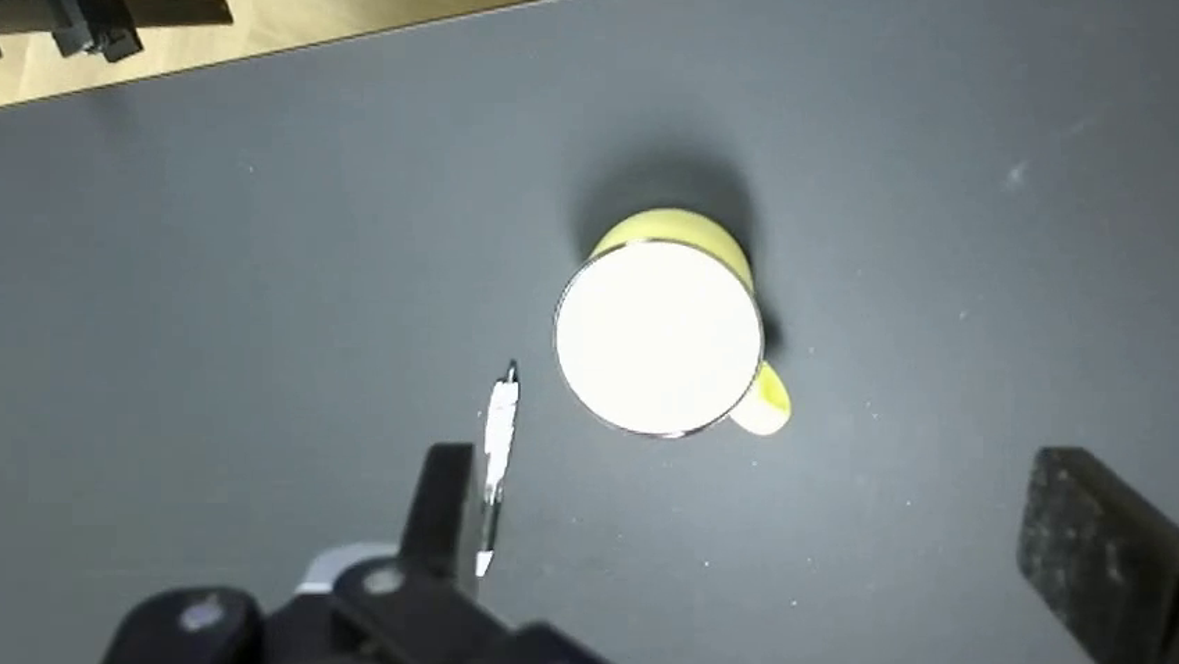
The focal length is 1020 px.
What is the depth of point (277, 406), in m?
0.603
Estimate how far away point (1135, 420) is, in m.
0.529
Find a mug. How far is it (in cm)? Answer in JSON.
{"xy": [668, 370], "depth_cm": 46.4}
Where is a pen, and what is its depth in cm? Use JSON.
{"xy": [502, 402], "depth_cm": 57.5}
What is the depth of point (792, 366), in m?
0.546
